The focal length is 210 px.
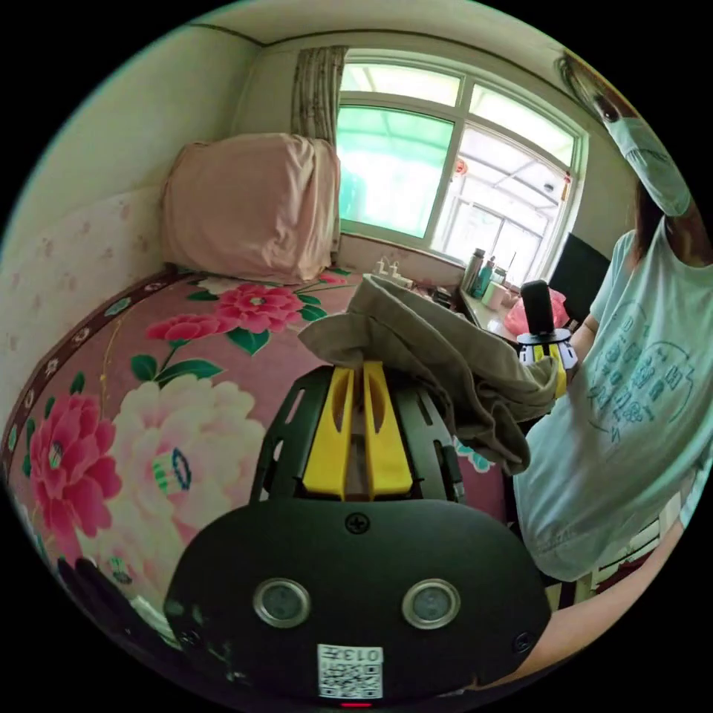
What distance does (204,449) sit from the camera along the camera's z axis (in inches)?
14.17

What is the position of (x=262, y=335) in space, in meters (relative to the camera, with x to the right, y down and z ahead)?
(-0.343, -0.098, 0.698)

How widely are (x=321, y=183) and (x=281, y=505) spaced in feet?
4.67

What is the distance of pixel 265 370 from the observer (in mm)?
573

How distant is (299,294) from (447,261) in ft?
3.33

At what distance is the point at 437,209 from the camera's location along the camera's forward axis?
48.56 inches

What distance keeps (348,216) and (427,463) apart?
1780 millimetres

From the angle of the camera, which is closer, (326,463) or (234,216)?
(326,463)

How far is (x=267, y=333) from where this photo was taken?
70.8 centimetres

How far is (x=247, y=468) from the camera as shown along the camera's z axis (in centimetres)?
36.0

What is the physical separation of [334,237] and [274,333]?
95.3 cm

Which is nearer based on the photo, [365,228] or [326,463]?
[326,463]

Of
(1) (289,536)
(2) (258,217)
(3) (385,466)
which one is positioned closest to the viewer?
(1) (289,536)

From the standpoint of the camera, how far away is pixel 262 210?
0.85 metres

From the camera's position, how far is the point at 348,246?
1348 millimetres

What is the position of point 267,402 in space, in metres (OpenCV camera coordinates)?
(-0.230, 0.099, 0.495)

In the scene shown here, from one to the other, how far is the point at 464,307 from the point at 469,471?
99.1 centimetres

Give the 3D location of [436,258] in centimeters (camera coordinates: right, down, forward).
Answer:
(53.0, -71.7, 127.9)

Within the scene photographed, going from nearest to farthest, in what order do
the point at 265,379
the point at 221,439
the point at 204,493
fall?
the point at 204,493
the point at 221,439
the point at 265,379

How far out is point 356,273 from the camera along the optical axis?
1362 mm

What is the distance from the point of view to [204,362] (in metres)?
0.54

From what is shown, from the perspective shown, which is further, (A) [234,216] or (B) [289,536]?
(A) [234,216]

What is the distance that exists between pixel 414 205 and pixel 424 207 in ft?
0.25
